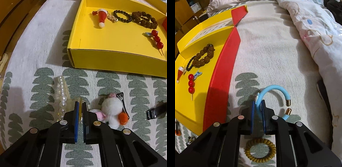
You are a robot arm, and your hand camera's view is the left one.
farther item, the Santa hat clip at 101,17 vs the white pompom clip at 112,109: Santa hat clip
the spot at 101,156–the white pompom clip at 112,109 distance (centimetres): 9.2
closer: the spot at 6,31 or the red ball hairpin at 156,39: red ball hairpin at 156,39
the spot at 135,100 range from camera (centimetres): 16.6
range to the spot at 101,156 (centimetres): 5.0
